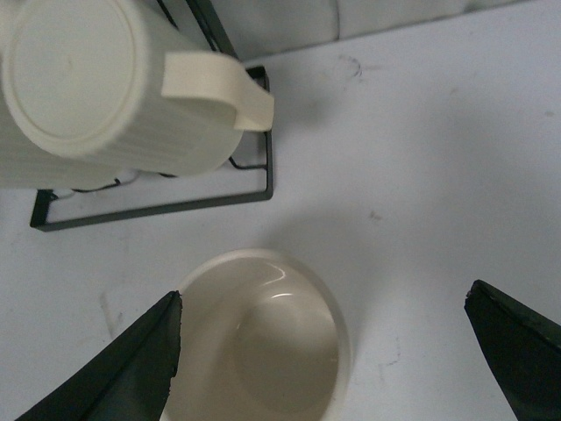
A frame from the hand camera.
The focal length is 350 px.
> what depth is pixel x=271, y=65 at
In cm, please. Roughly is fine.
33 centimetres.
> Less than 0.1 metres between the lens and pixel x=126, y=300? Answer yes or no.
No.
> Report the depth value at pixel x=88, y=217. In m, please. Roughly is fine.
0.30 metres.
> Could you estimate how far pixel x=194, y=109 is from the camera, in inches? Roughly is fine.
6 inches.
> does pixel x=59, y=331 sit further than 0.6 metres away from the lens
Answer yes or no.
No.
